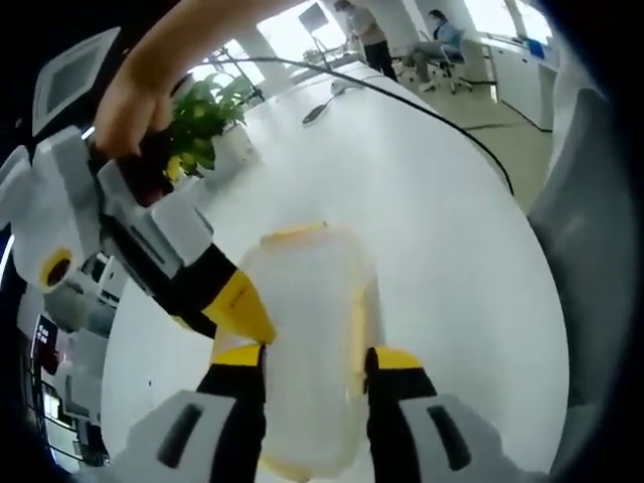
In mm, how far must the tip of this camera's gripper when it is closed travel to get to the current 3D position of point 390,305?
86

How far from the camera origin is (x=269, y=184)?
403 mm

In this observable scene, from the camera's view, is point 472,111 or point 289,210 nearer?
point 289,210

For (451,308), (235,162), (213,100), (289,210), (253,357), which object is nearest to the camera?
(253,357)

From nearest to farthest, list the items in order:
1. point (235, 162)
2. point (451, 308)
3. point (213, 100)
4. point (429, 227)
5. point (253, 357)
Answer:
point (253, 357) < point (451, 308) < point (429, 227) < point (213, 100) < point (235, 162)

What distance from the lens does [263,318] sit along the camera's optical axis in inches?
4.51

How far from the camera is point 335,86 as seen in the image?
606 millimetres

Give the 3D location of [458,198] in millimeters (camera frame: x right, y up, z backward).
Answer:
(161, 58, -199)

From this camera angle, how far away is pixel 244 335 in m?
0.109

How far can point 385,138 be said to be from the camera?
322 mm

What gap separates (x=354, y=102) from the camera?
1.631 ft

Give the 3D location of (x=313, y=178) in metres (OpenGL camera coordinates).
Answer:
(-0.007, 0.119, -0.341)

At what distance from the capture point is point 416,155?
10.46 inches

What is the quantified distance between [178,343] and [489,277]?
0.430 m

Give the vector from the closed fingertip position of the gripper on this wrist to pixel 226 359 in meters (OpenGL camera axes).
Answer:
(-0.040, -0.001, 0.041)

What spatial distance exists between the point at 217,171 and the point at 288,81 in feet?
13.633

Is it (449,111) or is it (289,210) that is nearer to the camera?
(289,210)

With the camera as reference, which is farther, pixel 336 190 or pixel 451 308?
pixel 336 190

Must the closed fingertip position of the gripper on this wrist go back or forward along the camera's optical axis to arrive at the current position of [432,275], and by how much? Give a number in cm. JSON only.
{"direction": "forward", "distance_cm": 4.8}

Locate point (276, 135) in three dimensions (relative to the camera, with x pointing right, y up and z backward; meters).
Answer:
(-0.130, 0.360, -0.591)

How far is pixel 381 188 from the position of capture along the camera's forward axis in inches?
10.24

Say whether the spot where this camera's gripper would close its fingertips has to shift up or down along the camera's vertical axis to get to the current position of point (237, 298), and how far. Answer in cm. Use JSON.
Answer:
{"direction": "up", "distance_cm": 2.7}

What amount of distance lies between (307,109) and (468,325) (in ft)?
2.551

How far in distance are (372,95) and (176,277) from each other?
0.651 metres

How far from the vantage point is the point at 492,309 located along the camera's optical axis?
128mm

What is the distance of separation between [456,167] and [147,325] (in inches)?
26.42

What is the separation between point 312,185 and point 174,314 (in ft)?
0.893
